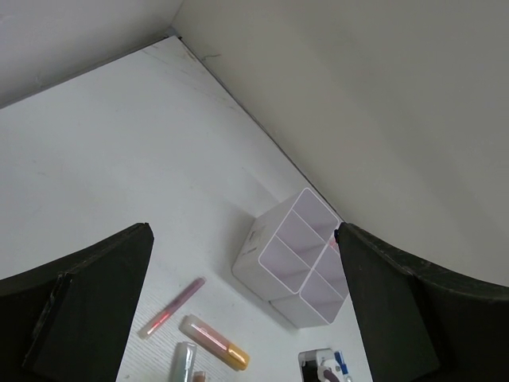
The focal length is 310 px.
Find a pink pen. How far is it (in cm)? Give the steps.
Pixel: (156, 322)
Endpoints: (140, 337), (202, 277)
Apparent size = √((202 - 140)² + (337 - 277)²) = 86 px
Physical size ≈ 11.8 cm
Depth = focal length · physical size / apparent size = 310 · 11.8 / 86 = 42.5 cm
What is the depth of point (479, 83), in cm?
57.9
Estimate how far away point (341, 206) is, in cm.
86.5
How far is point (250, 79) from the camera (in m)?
0.737
